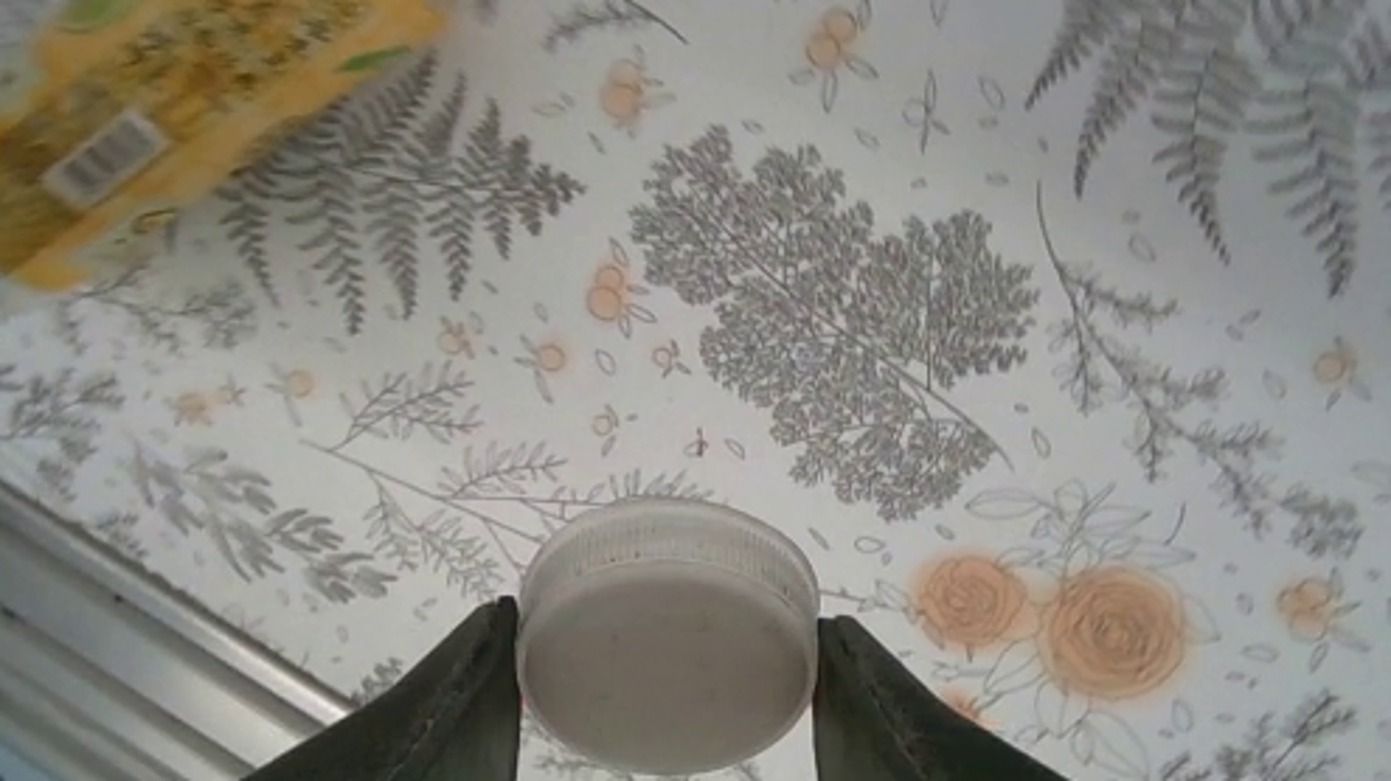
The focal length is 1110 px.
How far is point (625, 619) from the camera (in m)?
0.135
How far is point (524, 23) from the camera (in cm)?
33.1
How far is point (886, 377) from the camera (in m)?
0.323
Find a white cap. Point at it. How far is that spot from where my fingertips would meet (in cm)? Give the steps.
Where the fingertips would meet: pixel (669, 632), depth ~ 14.9 cm
White cap: pixel (667, 630), depth ~ 13.6 cm
Ahead = object depth - fingertip depth = 13.6 - 14.9 = -1.3 cm
Right of the fingertips ~ 0.0 cm
Down from the fingertips ~ -0.2 cm
Distance = sqrt(ahead**2 + right**2 + down**2) = sqrt((-1.3)**2 + 0.0**2 + (-0.2)**2) = 1.3 cm
